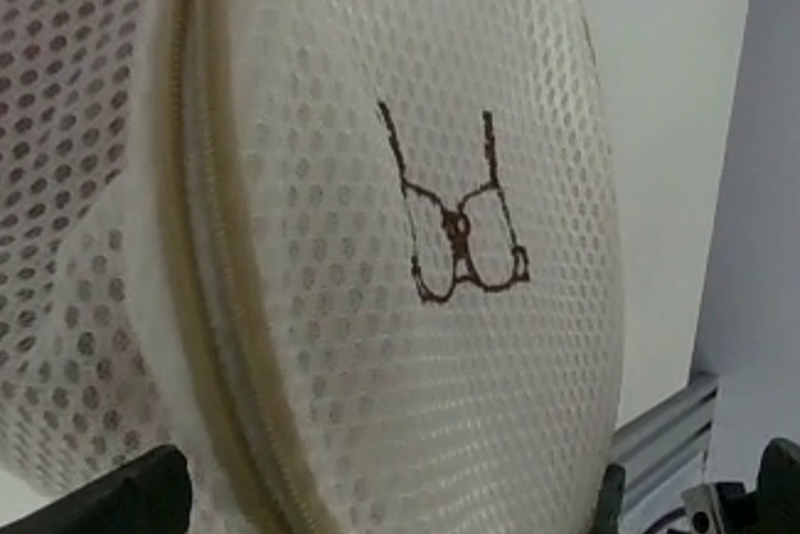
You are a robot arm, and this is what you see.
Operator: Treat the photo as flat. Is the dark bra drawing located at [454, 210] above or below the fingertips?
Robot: Above.
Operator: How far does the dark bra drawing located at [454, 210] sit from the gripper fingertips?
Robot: Roughly 62 millimeters.
